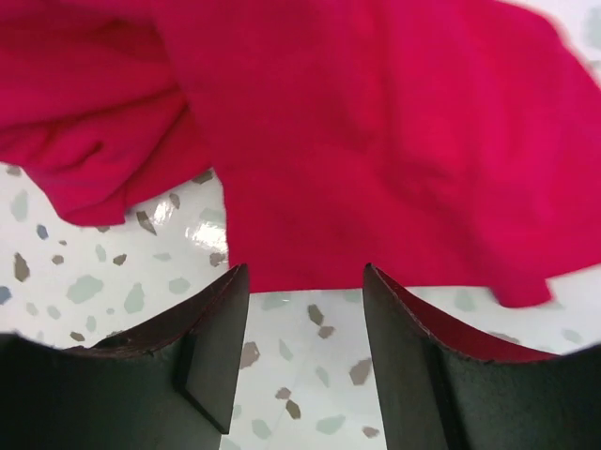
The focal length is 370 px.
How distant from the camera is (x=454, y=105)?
18.1 centimetres

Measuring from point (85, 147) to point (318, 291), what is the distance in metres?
0.15

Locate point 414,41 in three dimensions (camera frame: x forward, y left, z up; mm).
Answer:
(174, -51, 90)

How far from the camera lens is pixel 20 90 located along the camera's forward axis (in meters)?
0.16

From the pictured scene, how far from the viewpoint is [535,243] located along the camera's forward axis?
19.7 centimetres

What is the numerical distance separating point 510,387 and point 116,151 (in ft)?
0.65

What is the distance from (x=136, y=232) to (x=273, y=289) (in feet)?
0.31

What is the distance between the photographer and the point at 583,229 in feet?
0.64

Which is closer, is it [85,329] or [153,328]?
[153,328]

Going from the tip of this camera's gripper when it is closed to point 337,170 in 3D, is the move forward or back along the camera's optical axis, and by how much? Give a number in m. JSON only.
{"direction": "forward", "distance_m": 0.054}

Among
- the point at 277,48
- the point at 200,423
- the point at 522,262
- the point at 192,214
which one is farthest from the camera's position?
the point at 192,214

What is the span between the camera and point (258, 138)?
193 mm

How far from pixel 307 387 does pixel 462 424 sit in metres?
0.19

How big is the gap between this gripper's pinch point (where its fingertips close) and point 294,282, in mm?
73

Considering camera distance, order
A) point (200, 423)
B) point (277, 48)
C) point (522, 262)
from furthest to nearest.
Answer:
point (522, 262), point (277, 48), point (200, 423)

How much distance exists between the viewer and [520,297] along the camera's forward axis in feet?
0.67

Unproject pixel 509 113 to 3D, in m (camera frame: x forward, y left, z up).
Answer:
(0.182, -0.100, 0.058)

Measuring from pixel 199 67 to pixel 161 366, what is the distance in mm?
145

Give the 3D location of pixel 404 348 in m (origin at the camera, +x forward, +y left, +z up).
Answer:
(0.086, -0.023, -0.028)

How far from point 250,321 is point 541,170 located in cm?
18.3

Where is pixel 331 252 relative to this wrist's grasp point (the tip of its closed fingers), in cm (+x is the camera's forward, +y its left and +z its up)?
(6.6, -1.5, 0.5)

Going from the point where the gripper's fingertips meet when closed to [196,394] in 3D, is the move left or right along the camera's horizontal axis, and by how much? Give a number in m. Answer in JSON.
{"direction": "left", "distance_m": 0.023}

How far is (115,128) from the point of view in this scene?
0.18 metres

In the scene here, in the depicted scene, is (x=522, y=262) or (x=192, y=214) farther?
(x=192, y=214)

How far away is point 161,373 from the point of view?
2.45 inches

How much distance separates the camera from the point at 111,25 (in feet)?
0.53

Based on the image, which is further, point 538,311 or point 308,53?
point 538,311
